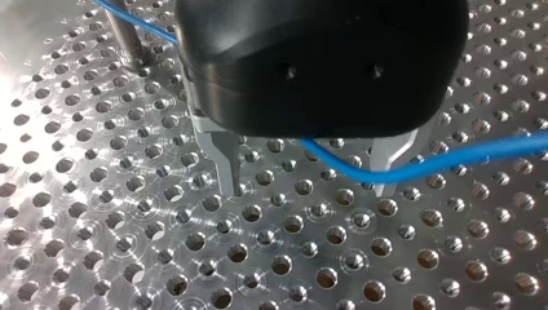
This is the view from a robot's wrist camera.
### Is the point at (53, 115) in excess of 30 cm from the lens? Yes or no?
no

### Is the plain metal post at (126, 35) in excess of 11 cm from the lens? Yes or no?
yes

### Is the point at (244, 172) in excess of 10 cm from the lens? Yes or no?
yes

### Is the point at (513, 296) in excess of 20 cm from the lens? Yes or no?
no

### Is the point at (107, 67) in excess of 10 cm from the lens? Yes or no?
yes

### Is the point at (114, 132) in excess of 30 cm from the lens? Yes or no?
no

